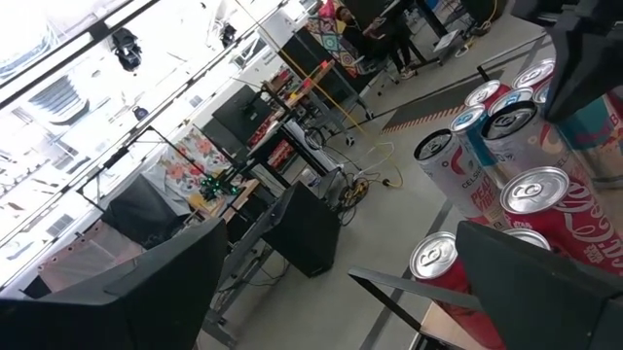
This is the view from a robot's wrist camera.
How far must the jaws travel forward to reach the level of the red can near (438, 271)? Use inches.
Answer:
5.5
The red can near (438, 271), relative to the gripper: left side or right side?
Answer:
right
